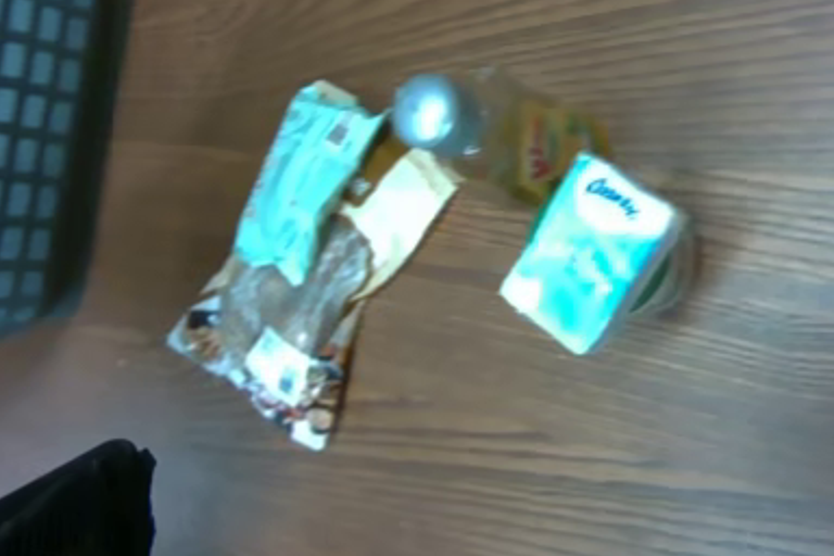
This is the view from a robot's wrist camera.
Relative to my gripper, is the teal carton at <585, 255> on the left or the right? right
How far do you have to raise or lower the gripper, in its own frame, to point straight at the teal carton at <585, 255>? 0.067m down.
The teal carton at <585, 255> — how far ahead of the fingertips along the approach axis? 0.198m forward.
